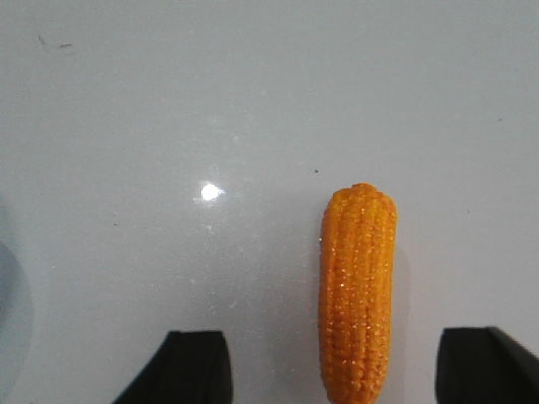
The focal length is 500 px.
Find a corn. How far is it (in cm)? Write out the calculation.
Position in the image: (359, 218)
Edge pixels: (320, 300), (390, 304)
Apparent span = sqrt((390 - 320)^2 + (304 - 300)^2) = 70 px
Actual span: about 3.9 cm
Distance = focal length * actual span / apparent span = 500 * 3.9 / 70 = 27.9 cm
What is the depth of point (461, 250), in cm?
32.8
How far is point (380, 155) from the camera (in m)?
0.360
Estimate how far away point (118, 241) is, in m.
0.331
